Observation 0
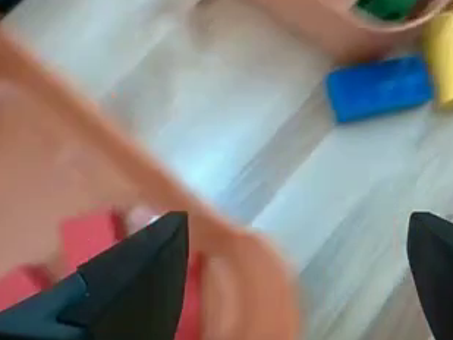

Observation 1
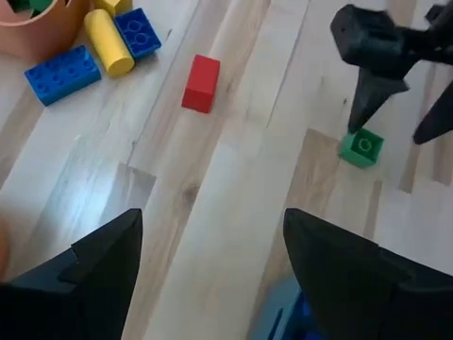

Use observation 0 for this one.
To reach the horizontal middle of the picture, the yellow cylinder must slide left.
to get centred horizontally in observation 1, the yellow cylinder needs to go right.
